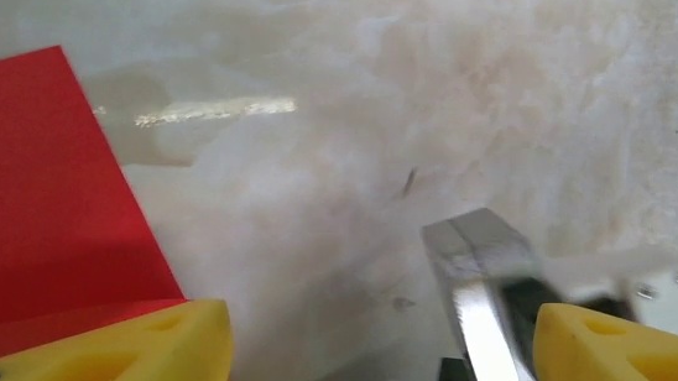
In this image, the red paper at (55, 194) sits on the gripper's left.
The approach-axis offset between the TCP and the red paper at (55, 194) is 2.6 centimeters.
